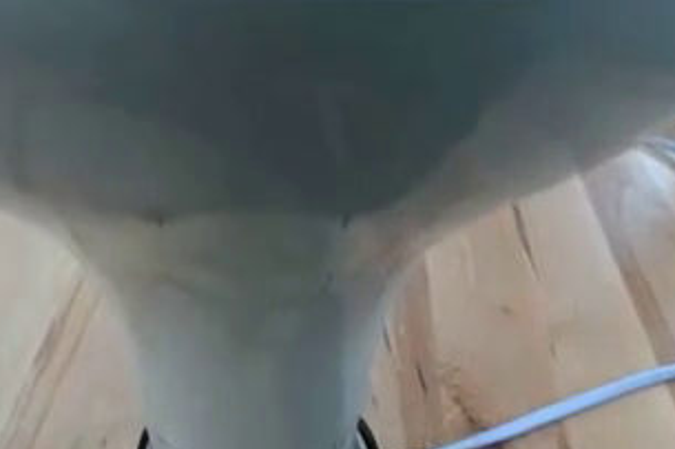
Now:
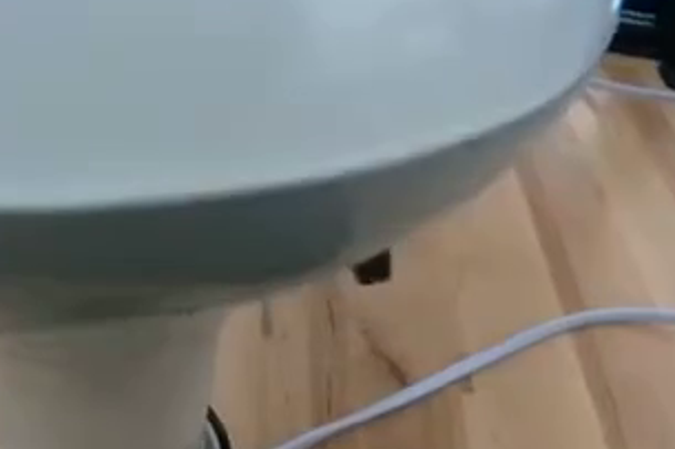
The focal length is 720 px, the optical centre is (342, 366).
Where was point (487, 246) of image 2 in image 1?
[580, 311]
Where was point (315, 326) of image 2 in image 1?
[406, 392]
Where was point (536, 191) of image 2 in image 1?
[626, 255]
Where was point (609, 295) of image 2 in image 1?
out of view
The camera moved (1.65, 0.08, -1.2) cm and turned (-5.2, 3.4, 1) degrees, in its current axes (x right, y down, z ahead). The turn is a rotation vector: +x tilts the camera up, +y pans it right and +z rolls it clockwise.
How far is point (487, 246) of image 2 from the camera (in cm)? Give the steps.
Match in image 1: (580, 311)
Lens distortion: small
Corrected for the turn = (580, 311) rotated by (5.2, -3.4, -1) degrees = (534, 242)
Shift in x = 534 - 487 = 47 px
Pixels from centre = 534 - 342 = 192 px
Depth = (focal length * move right - pixels from centre * move ahead) / shift = (720 * 1.65 - 192 * (-1.2)) / 47 = (1188 - (-230.4)) / 47 = 1418.4 / 47 = 30.2 cm
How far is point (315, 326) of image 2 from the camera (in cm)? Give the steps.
Match in image 1: (406, 392)
Lens distortion: small
Corrected for the turn = (406, 392) rotated by (5.2, -3.4, -1) degrees = (363, 326)
Shift in x = 363 - 315 = 48 px
Pixels from centre = 363 - 342 = 21 px
Depth = (focal length * move right - pixels from centre * move ahead) / shift = (720 * 1.65 - 21 * (-1.2)) / 48 = (1188 - (-25.2)) / 48 = 1213.2 / 48 = 25.3 cm
